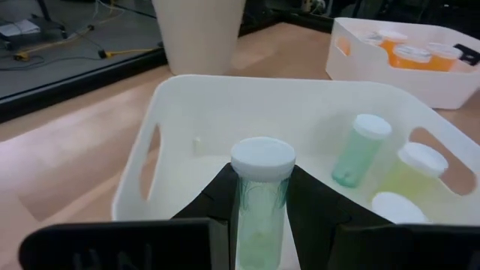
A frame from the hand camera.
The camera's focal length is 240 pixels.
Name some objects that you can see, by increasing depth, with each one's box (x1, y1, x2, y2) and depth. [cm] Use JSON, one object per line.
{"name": "white cylindrical container", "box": [231, 137, 296, 270], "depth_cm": 8.9}
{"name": "yellow bottle with white cap", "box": [377, 142, 448, 202], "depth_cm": 15.6}
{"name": "white plastic bin", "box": [112, 75, 480, 225], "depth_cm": 20.6}
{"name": "white plastic bin", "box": [326, 18, 480, 109], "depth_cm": 30.5}
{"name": "white cylindrical container", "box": [152, 0, 245, 75], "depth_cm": 30.8}
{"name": "yellow bottle with white cap", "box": [359, 32, 383, 46], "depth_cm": 35.7}
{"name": "yellow bottle with white cap", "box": [377, 30, 408, 66], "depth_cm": 36.8}

